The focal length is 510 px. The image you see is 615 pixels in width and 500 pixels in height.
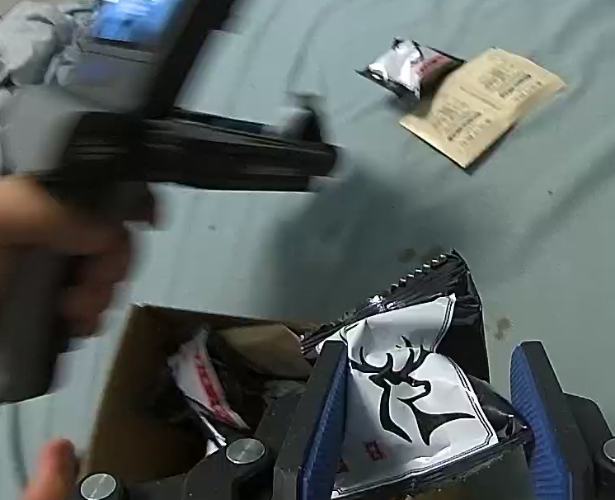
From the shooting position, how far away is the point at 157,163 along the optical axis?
0.179 meters

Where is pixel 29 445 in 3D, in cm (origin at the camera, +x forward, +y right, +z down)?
(38.3, -25.9, 17.0)

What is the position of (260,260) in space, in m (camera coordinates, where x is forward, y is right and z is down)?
(0.347, -0.032, 0.007)

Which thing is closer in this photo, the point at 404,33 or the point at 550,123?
the point at 550,123

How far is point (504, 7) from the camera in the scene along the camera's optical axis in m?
0.359

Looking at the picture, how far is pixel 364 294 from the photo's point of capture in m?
0.292

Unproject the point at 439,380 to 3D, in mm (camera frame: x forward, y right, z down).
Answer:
(113, 30, 31)

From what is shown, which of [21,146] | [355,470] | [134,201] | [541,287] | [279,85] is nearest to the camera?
[355,470]

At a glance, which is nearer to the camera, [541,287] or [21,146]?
[21,146]

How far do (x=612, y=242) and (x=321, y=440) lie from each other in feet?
0.672

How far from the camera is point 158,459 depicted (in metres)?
0.273

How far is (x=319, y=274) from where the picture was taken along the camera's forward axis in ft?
1.035

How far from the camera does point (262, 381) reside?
0.772 ft

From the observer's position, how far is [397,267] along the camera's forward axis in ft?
0.943

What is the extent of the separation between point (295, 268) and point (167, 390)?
0.374ft

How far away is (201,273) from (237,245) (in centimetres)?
3.5

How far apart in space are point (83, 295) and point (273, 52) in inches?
14.25

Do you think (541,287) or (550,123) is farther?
(550,123)

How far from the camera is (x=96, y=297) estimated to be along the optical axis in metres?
0.210

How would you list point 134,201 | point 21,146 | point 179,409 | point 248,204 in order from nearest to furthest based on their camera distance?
point 21,146 → point 134,201 → point 179,409 → point 248,204

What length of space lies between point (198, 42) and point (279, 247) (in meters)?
0.184

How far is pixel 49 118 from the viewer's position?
0.528 feet

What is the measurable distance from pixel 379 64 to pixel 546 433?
1.012 ft
